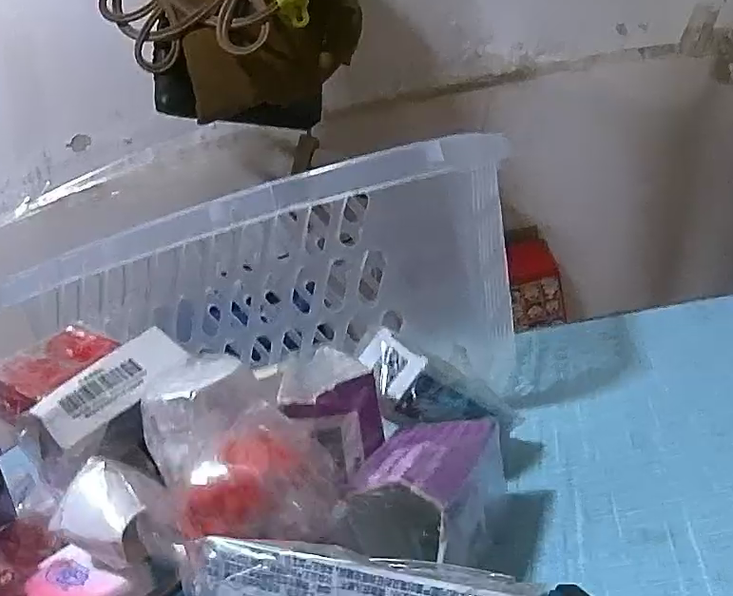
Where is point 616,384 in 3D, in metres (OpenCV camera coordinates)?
(0.117, 0.038, 0.313)

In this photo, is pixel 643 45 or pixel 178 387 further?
pixel 643 45

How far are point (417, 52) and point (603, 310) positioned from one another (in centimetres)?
52.4

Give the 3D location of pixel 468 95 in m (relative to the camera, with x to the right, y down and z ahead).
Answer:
(0.159, -0.328, 1.092)

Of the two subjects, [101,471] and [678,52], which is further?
[678,52]

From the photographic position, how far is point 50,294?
13.20 inches

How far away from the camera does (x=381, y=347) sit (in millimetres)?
252

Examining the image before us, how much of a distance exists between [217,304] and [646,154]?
101.6 cm

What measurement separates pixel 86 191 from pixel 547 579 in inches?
39.92

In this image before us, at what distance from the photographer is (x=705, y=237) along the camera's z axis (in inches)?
45.49

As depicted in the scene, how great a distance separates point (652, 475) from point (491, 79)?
969mm

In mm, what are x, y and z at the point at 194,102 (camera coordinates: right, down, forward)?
(-218, -257, 867)

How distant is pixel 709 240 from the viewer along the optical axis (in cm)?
115.6

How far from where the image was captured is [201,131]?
1049mm

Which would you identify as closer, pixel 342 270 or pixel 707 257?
pixel 342 270

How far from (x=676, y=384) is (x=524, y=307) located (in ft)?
2.62

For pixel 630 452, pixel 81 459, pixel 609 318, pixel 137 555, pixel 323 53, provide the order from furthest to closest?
pixel 323 53 > pixel 609 318 > pixel 630 452 > pixel 81 459 > pixel 137 555

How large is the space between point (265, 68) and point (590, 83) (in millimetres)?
567

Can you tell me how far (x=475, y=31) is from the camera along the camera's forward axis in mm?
1081

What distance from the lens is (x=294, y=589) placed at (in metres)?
0.12

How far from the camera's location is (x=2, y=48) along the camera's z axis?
988 mm

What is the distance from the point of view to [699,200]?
3.758 ft

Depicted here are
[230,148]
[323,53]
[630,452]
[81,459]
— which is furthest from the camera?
[230,148]
